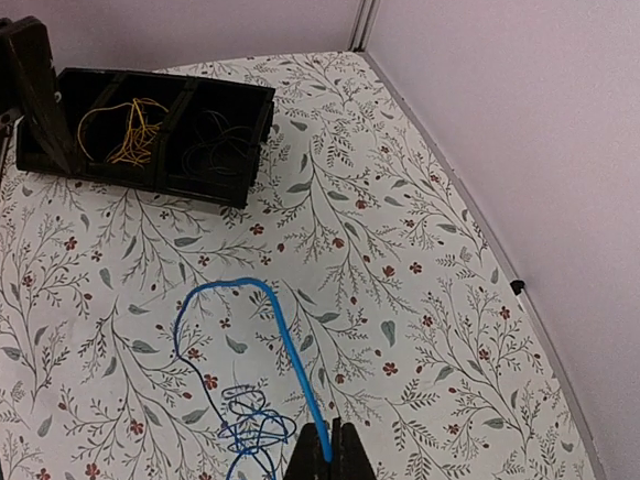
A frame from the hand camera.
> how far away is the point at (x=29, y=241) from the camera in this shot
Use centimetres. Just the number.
39.9
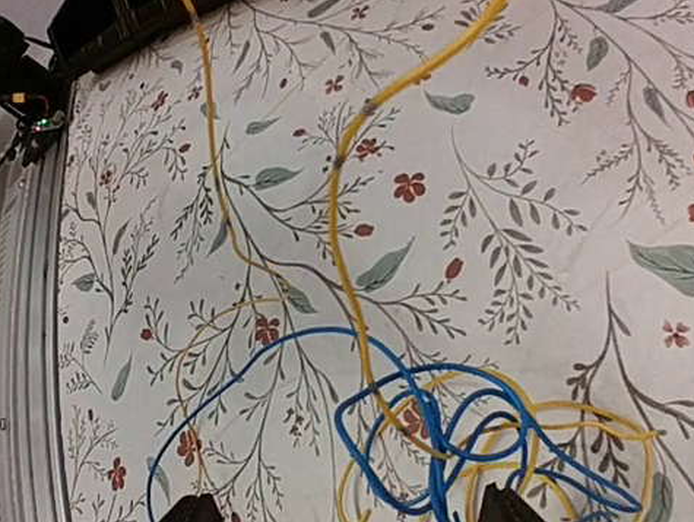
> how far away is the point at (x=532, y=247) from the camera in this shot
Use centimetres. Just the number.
18.9
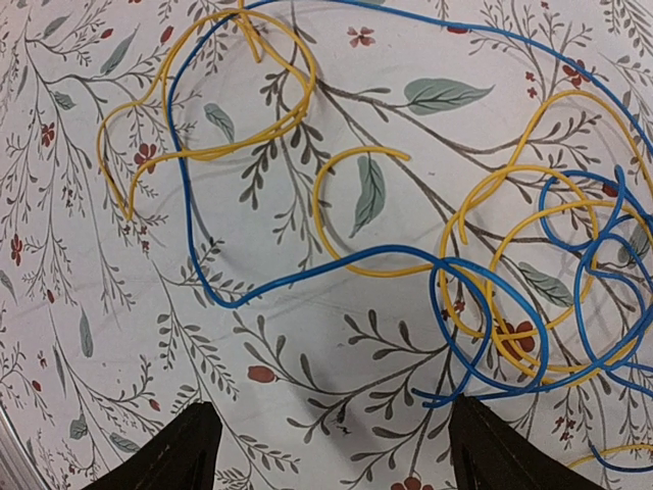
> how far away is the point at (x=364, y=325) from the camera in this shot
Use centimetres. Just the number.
11.7
